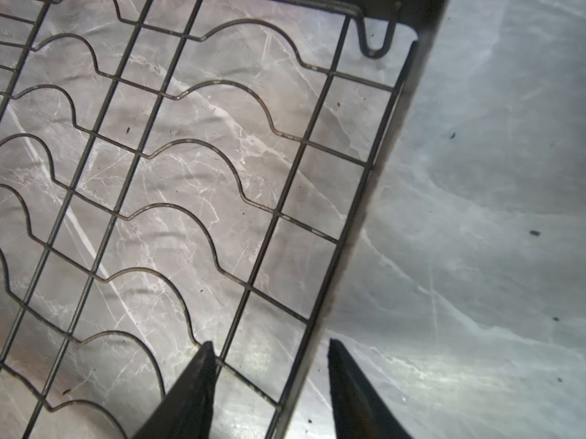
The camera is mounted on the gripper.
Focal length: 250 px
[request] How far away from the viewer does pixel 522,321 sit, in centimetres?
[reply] ~12.3 cm
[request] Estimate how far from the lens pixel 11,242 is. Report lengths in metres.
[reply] ~0.173 m
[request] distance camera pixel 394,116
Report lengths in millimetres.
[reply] ~140 mm
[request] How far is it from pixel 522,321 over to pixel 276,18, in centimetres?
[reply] ~20.5 cm
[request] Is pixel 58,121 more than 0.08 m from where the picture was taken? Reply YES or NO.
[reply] YES
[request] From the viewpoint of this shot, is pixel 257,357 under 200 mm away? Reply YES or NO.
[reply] YES
